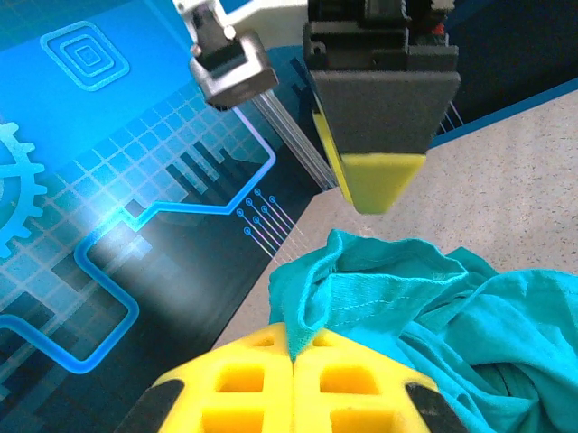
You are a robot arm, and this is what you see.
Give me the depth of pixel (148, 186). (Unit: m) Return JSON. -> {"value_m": 0.651}
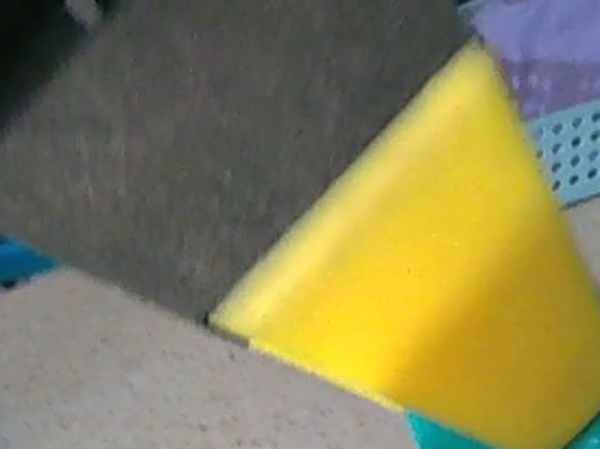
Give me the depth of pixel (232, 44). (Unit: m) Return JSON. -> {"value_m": 0.083}
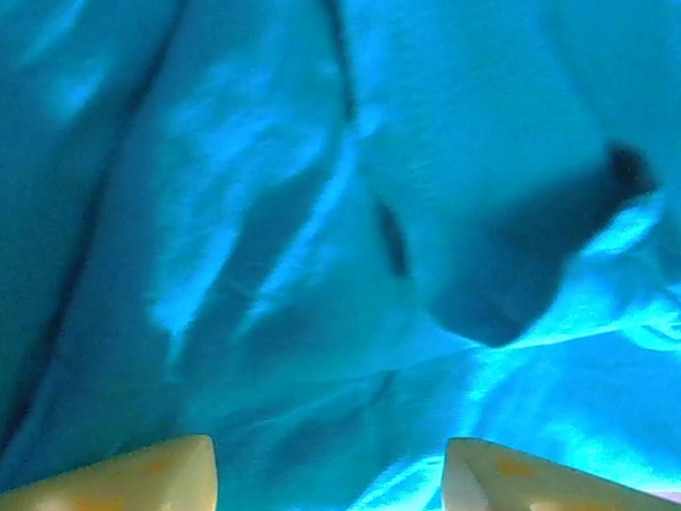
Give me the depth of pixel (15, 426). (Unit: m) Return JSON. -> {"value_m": 0.080}
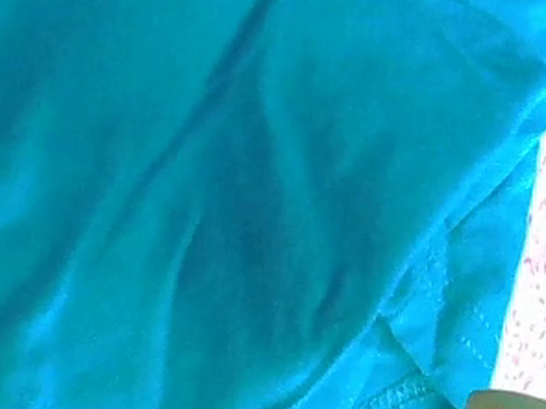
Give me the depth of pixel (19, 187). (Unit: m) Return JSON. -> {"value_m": 0.123}
